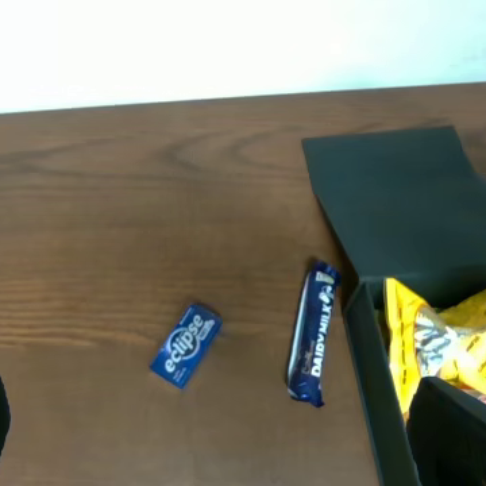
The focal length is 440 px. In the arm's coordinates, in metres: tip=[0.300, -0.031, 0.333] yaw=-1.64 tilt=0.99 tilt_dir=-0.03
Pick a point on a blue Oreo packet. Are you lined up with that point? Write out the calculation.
Blue Oreo packet: at (184, 348)
Going straight down, the gripper lands at: (220, 476)
Offset right in the picture ~ -0.035 m
Offset up in the picture ~ 0.110 m
Picture right, in the arm's axes = (cos(yaw), sin(yaw)) = (cos(-1.64), sin(-1.64)) = (-0.069, -0.998)
Picture up, in the arm's axes = (-sin(yaw), cos(yaw)) = (0.998, -0.069)
Move = offset right * picture right + offset up * picture up = -0.035 * (-0.069, -0.998) + 0.110 * (0.998, -0.069) = (0.112, 0.027) m
Goal = tip + move = (0.300, -0.031) + (0.112, 0.027) = (0.412, -0.004) m
Length of the move = sqrt(0.112**2 + 0.027**2) = 0.115 m
Lined up (within 0.02 m)? 0.115 >= 0.02, so no
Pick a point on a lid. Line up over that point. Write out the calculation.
Lid: at (421, 218)
Going straight down, the gripper lands at: (220, 476)
Offset right in the picture ~ 0.219 m
Offset up in the picture ~ 0.246 m
Picture right, in the arm's axes = (cos(yaw), sin(yaw)) = (cos(-1.64), sin(-1.64)) = (-0.069, -0.998)
Picture up, in the arm's axes = (-sin(yaw), cos(yaw)) = (0.998, -0.069)
Move = offset right * picture right + offset up * picture up = 0.219 * (-0.069, -0.998) + 0.246 * (0.998, -0.069) = (0.230, -0.236) m
Goal = tip + move = (0.300, -0.031) + (0.230, -0.236) = (0.530, -0.267) m
Length of the move = sqrt(0.230**2 + (-0.236)**2) = 0.330 m
Lined up to begin with (within 0.02 m)? 0.330 >= 0.02, so no
